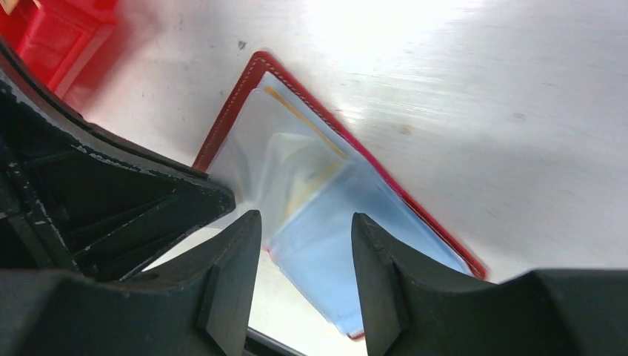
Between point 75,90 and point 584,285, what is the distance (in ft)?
1.034

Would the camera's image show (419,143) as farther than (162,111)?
No

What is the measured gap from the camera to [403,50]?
0.133m

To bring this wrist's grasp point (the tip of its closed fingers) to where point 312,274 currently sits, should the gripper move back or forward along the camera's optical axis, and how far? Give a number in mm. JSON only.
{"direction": "forward", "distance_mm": 59}

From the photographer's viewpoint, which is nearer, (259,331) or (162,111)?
(162,111)

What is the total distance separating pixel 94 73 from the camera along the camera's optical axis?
232 millimetres

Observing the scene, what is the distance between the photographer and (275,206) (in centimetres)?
19.9

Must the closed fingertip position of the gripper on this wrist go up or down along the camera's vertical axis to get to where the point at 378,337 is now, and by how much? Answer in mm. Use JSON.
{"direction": "down", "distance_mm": 27}

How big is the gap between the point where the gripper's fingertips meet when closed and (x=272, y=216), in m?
0.059

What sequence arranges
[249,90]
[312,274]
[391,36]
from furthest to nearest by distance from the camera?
[312,274]
[249,90]
[391,36]

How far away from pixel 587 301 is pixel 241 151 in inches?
7.11

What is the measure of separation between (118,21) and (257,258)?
0.177 meters

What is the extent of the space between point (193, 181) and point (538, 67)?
0.505ft

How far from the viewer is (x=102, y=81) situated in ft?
0.757

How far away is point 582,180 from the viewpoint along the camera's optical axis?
0.123 meters

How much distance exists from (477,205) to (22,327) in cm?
15.4

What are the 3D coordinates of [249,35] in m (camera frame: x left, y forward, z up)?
(0.031, 0.163, 0.072)

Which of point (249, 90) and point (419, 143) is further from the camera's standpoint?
point (249, 90)

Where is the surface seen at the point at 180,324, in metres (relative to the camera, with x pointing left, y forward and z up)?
(0.023, 0.057, -0.026)

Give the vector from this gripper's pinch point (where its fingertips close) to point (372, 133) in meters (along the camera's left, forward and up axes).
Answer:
(-0.032, 0.005, 0.039)

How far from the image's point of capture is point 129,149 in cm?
14.6

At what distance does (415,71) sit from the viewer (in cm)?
13.5

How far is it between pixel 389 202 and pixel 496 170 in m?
0.050

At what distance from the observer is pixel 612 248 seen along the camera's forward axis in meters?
0.128

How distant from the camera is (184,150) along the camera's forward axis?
220mm

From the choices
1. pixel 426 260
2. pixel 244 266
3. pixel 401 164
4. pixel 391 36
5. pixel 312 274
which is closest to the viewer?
pixel 426 260

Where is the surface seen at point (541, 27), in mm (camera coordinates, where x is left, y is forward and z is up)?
(-80, 110, 52)
